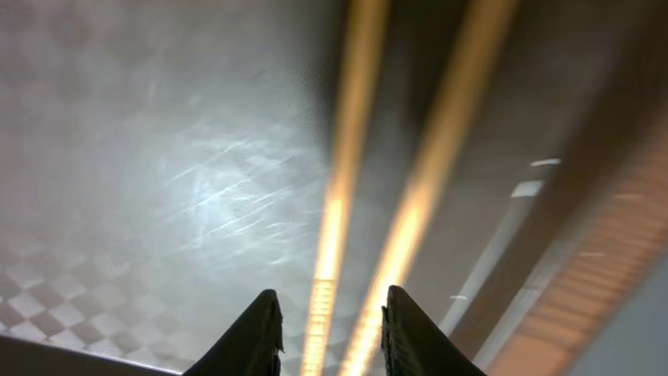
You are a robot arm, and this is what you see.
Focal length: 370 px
What depth would a depth sensor at the camera report for point <384, 5>?
The depth is 110 millimeters.
From the camera, how far is point <288, 140>?
Depth: 128 millimeters.
Compare the depth of point <5, 349> and point <126, 194>; which is closer to the camera?
Point <126, 194>.
